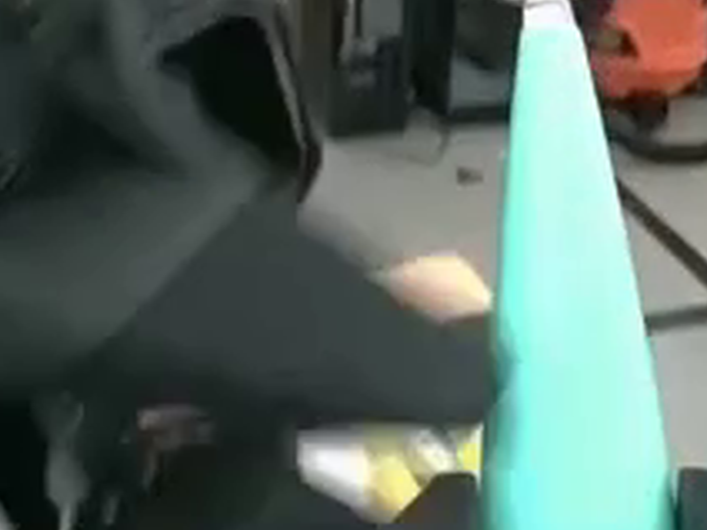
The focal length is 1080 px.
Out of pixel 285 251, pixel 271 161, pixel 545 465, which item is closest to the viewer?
pixel 545 465

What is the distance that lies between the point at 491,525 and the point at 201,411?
3.5 centimetres

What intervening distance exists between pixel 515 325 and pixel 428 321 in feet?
0.034

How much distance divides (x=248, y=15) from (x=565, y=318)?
0.115m

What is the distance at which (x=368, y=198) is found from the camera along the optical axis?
281.3cm

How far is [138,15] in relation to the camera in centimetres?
14.4

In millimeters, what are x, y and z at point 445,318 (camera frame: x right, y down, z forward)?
(10, 6, 118)

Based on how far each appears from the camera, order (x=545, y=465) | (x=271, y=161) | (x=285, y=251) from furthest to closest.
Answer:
1. (x=271, y=161)
2. (x=285, y=251)
3. (x=545, y=465)

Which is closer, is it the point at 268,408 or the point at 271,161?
the point at 268,408

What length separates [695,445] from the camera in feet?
6.627

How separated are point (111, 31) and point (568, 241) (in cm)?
6.3

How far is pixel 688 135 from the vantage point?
317.4 centimetres

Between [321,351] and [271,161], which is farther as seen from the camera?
[271,161]

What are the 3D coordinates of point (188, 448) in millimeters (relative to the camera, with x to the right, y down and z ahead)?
(-28, 32, 191)

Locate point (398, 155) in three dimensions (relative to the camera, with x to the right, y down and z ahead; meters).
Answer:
(0.134, -0.302, 3.028)

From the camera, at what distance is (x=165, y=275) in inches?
4.73

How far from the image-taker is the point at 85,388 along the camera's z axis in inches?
4.63

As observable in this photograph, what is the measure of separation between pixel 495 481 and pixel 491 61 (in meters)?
3.198

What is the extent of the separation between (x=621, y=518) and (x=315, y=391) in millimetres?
34

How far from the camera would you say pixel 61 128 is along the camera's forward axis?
139 mm

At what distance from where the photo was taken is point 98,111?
0.138 meters

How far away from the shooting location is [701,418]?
81.88 inches
